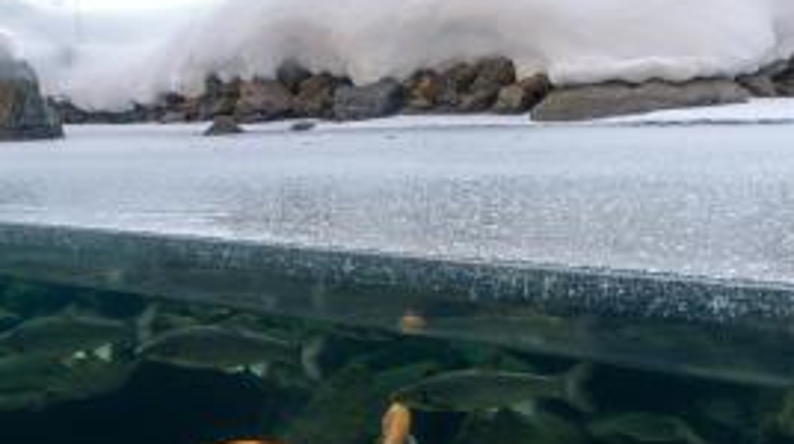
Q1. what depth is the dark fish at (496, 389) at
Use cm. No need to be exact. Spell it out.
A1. two hundred thirty-four centimetres

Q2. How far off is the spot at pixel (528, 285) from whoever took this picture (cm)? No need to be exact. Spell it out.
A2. one hundred ninety-one centimetres

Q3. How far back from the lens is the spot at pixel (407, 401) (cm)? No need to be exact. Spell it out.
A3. two hundred forty-seven centimetres

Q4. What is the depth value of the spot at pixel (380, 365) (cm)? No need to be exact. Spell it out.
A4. two hundred fifty-one centimetres

